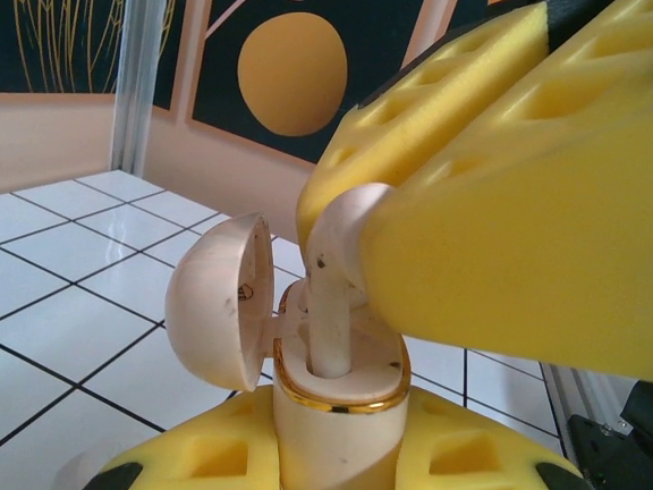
Operator: Say how far the charging case near (336,424) is from the spot at pixel (246,446). [centimetres]
Robot: approx 1.6 centimetres
Operator: What's farther from the viewpoint: the spot at pixel (574,378) or the spot at pixel (277,436)?
Robot: The spot at pixel (574,378), I'd say.
Operator: The spot at pixel (412,151) — depth (centimetres)?
Robot: Roughly 7.3 centimetres.
